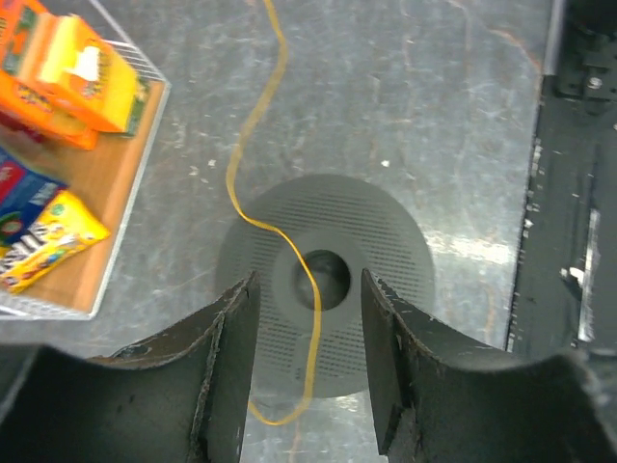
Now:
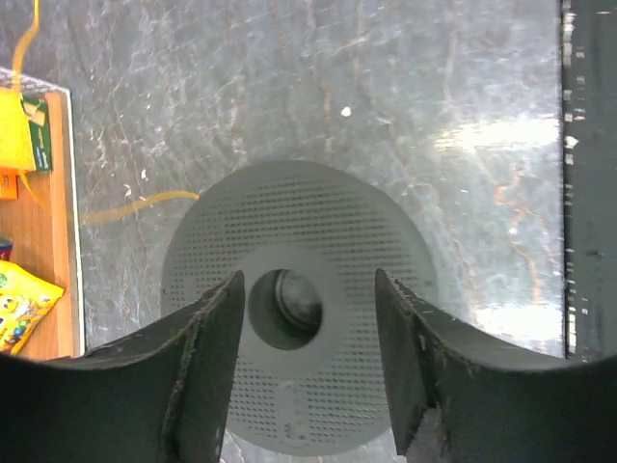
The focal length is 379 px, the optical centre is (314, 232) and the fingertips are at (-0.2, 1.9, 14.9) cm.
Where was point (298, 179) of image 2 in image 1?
[343, 198]
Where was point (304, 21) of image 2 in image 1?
[370, 96]
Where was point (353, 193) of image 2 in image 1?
[384, 214]
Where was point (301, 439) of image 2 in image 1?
[308, 381]
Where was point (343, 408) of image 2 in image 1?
[349, 361]
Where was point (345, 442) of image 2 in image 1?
[343, 388]
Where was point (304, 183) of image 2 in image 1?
[346, 202]
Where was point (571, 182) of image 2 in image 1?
[524, 249]
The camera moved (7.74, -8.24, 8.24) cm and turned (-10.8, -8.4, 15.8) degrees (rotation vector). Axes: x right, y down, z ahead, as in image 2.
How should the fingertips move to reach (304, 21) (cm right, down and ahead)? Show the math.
Match in image 1: (370, 96)
Lens distortion: small
With the camera's turn undone = (370, 96) rotated by (10.8, 8.4, -15.8) degrees = (381, -16)
Parallax in x = 381 - 304 = 77 px
Pixels from centre = 381 - 314 = 67 px
Depth = (focal length · move right - pixels from centre · move ahead) / parallax = (379 · 7.74 - 67 · 8.24) / 77 = (2933.46 - 552.08) / 77 = 2381.38 / 77 = 30.9 cm
Right of the camera = (x - centre x) · depth / focal length = (304 - 314) · 30.9 / 379 = -0.8 cm
Down from the camera = (y - centre y) · depth / focal length = (21 - 232) · 30.9 / 379 = -17.2 cm
Offset = (right, down, depth) - fingertips = (-0.8, -17.2, 30.9) - (-0.2, 1.9, 14.9) = (-0.6, -19.1, 16.0) cm
If I closed now, would that point be between the fingertips? no
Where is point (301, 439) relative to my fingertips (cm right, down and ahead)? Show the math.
Match in image 1: (308, 381)
Lens distortion: small
With the camera's turn undone = (308, 381) rotated by (10.8, 8.4, -15.8) degrees = (392, 294)
Parallax in y = 294 - 439 = -145 px
Pixels from centre = 294 - 232 = 62 px
Depth = (focal length · move down - pixels from centre · move ahead) / parallax = (379 · (-8.24) - 62 · 8.24) / (-145) = (-3122.96 - 510.88) / (-145) = -3633.84 / (-145) = 25.1 cm
Right of the camera ≈ -0.9 cm
Down from the camera ≈ 13.9 cm
Offset = (right, down, depth) - fingertips = (-0.9, 13.9, 25.1) - (-0.2, 1.9, 14.9) = (-0.7, 12.0, 10.2) cm
If I closed now, would that point be between the fingertips? no
